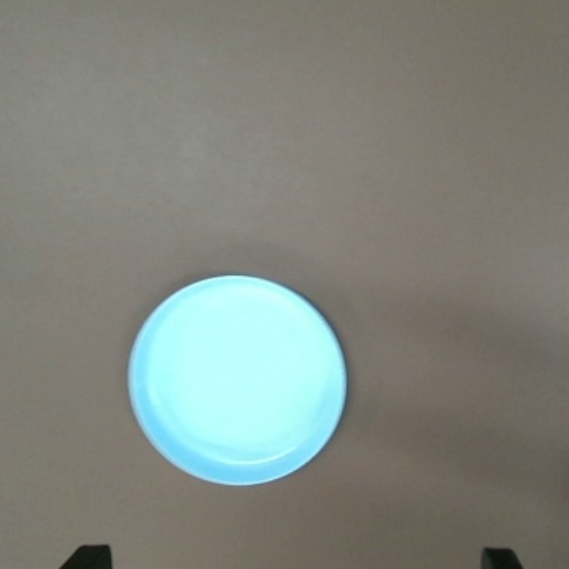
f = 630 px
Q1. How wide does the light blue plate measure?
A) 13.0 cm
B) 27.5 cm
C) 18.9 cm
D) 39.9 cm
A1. C)

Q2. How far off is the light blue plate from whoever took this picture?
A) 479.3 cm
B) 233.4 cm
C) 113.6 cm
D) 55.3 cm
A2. D)

